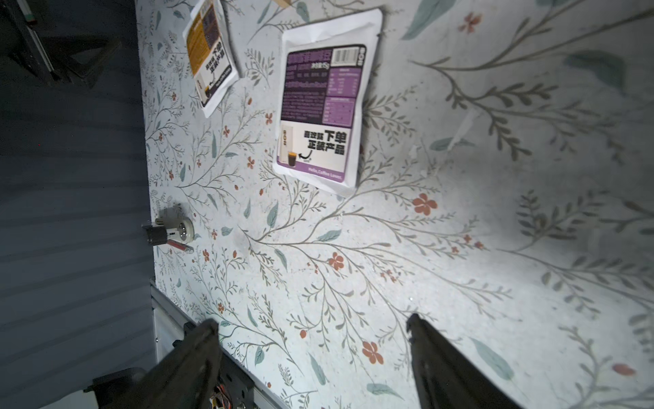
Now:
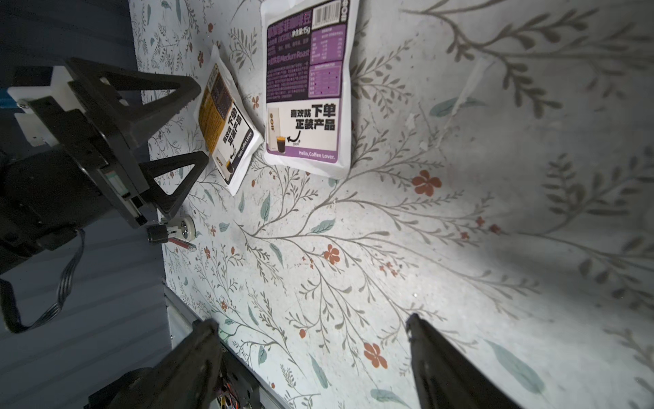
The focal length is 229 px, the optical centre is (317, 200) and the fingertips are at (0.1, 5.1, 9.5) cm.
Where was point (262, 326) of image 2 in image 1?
[261, 327]
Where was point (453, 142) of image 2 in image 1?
[448, 173]
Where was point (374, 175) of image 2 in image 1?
[379, 193]
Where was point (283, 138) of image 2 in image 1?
[294, 154]
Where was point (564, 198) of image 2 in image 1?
[532, 224]
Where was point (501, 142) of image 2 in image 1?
[486, 177]
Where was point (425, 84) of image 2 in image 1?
[427, 123]
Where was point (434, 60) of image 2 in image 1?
[435, 105]
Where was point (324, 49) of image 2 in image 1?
[340, 85]
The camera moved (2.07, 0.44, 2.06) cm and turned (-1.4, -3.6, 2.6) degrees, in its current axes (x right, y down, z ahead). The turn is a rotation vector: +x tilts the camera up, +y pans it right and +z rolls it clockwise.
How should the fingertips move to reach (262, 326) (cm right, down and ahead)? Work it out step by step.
Same point in image 1: (261, 327)
Lens distortion: small
Without the rotation = (261, 327) rotated by (1.4, 3.6, -2.6) degrees = (282, 320)
Parallax in x = 282 - 262 = 20 px
Pixels from centre = 282 - 317 = -35 px
Depth = (focal length * move right - pixels from centre * move ahead) / parallax = (229 * 2.07 - (-35) * 2.06) / 20 = (474.03 - (-72.1)) / 20 = 546.13 / 20 = 27.3 cm
Right of the camera: about -6.5 cm
Down from the camera: about 13.9 cm
From the fingertips = (right, down, depth) - fingertips = (-6.5, 13.9, 27.3) - (0.1, 5.1, 9.5) = (-6.6, 8.8, 17.8) cm
Between the fingers? no
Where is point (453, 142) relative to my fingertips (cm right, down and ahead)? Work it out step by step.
Same point in image 1: (448, 173)
Lens distortion: small, but non-square pixels can throw off triangulation
Depth by eye: about 12.0 cm
Right of the camera: about 7.2 cm
Down from the camera: about -2.8 cm
From the fingertips = (right, down, depth) - fingertips = (7.2, -2.8, 12.0) - (0.1, 5.1, 9.5) = (7.1, -7.9, 2.5) cm
Between the fingers? no
